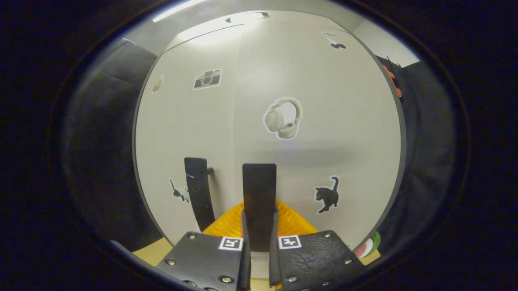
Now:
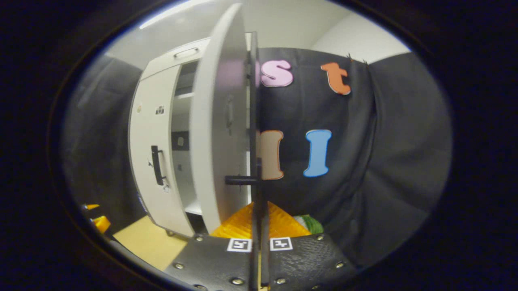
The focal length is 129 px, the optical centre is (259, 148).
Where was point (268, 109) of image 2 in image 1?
hidden
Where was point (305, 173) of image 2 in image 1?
hidden
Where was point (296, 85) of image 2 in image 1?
hidden
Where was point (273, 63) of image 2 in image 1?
hidden
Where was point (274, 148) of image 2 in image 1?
hidden
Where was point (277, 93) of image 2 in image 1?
hidden
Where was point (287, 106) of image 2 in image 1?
hidden
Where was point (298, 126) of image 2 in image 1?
hidden
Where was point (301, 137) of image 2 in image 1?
hidden
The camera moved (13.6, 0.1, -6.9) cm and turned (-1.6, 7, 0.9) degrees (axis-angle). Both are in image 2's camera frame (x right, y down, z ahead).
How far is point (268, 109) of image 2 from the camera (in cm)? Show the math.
Match in image 1: hidden, so can't triangulate
Depth ~ 66.9 cm
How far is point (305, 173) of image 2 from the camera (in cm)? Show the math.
Match in image 1: hidden, so can't triangulate
Depth ~ 71.2 cm
